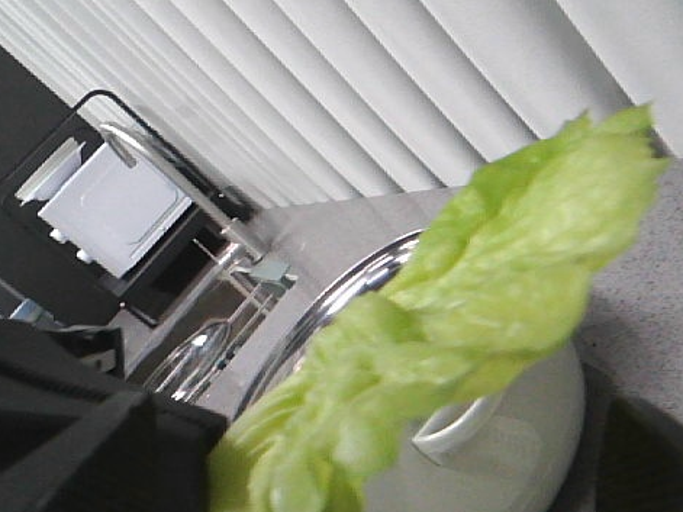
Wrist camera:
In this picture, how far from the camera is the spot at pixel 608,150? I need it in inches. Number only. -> 4.9
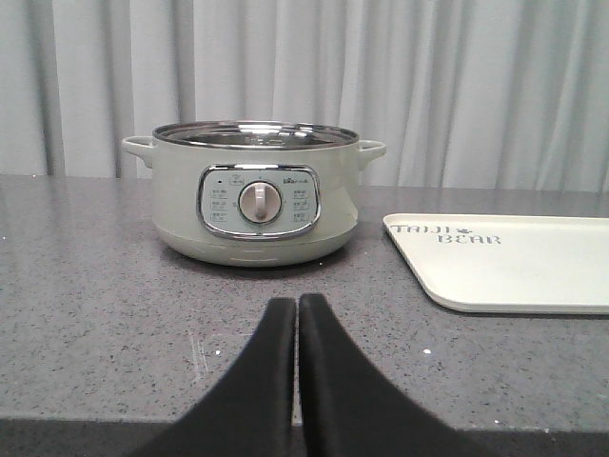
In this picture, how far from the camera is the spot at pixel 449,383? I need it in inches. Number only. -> 13.0
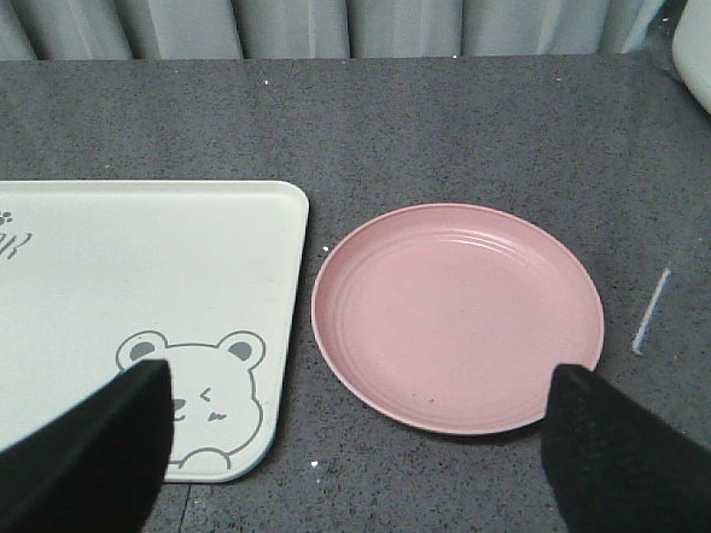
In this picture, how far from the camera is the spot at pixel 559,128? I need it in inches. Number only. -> 23.5
